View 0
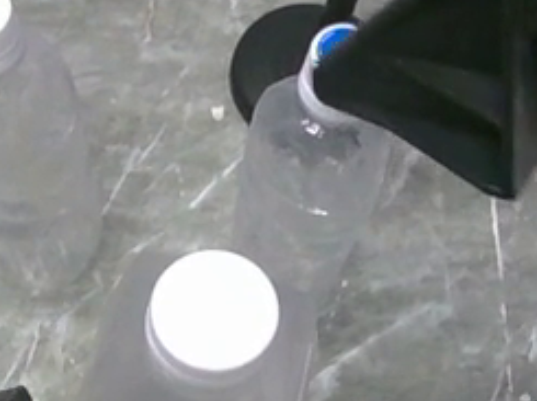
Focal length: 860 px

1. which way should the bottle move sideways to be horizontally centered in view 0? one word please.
Right.
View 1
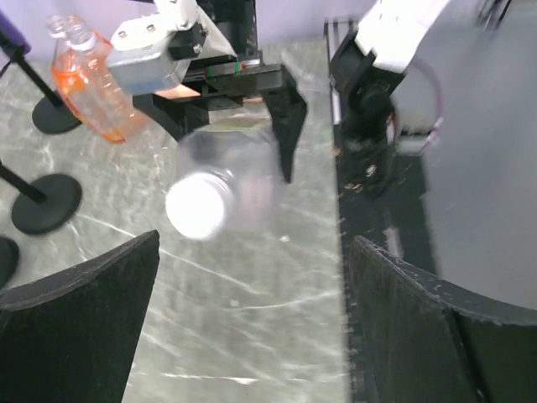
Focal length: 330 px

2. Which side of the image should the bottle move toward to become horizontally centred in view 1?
Right.
